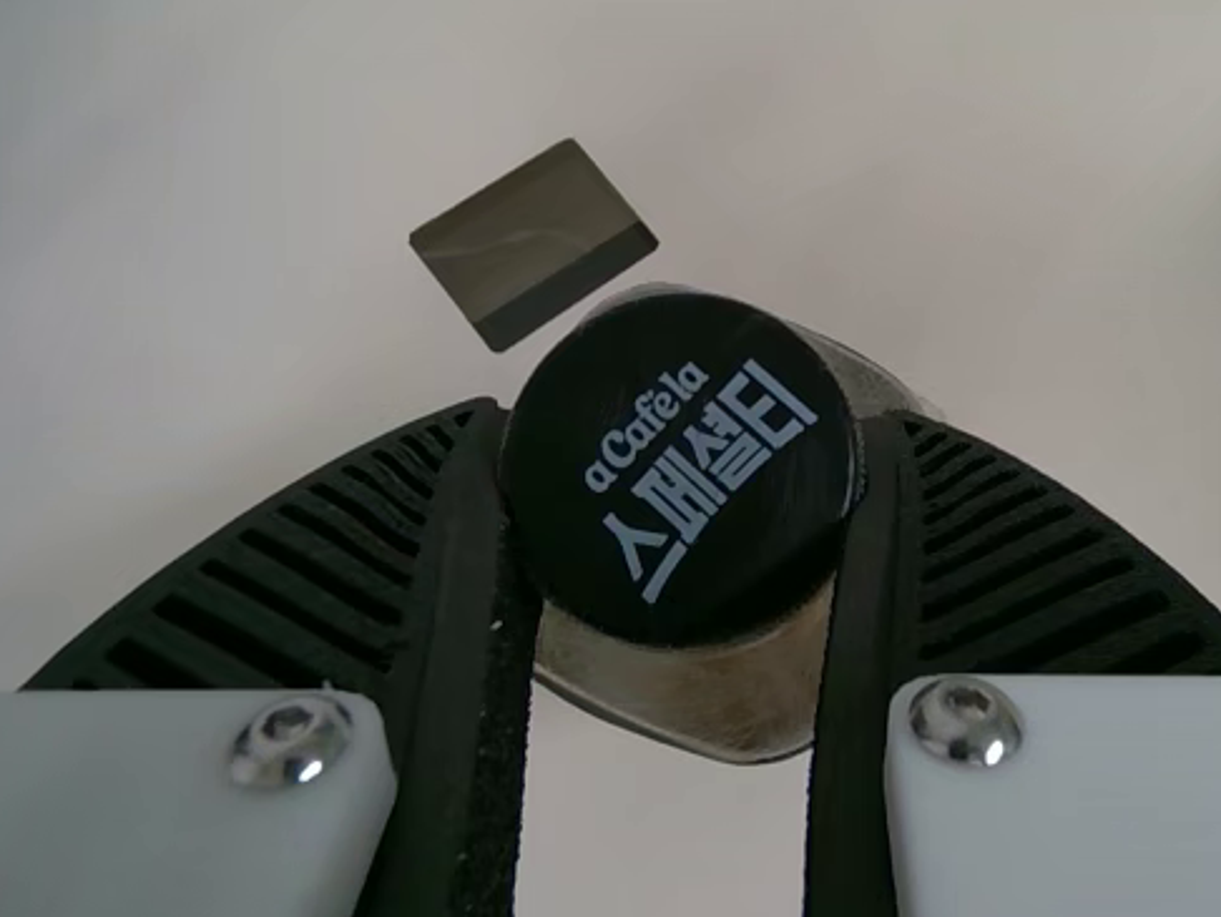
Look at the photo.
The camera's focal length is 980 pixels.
gripper aperture needed for the black cap? Use a full sentence.

The true width of the black cap is 0.037 m.

Estimate how far from the lens the black cap is. Use a full sentence.

In this image, the depth of the black cap is roughly 0.105 m.

